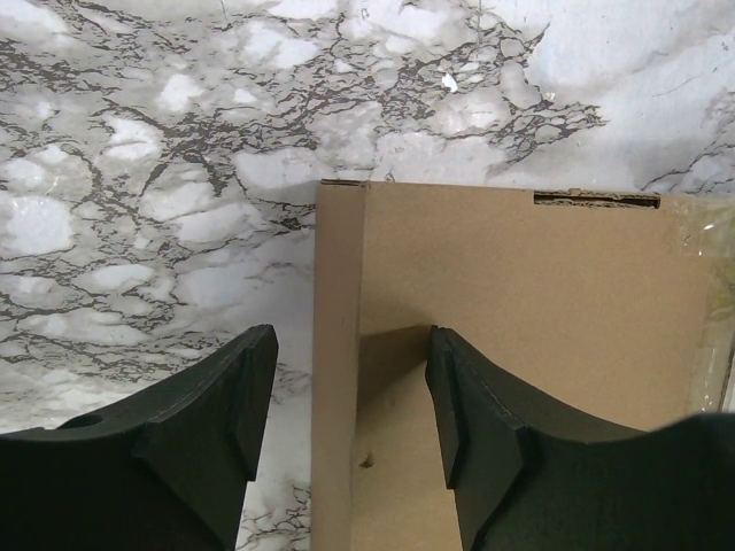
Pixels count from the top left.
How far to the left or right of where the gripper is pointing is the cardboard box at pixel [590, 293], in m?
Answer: 0.090 m to the right
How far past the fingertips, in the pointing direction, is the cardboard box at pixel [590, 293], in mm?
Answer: 24 mm
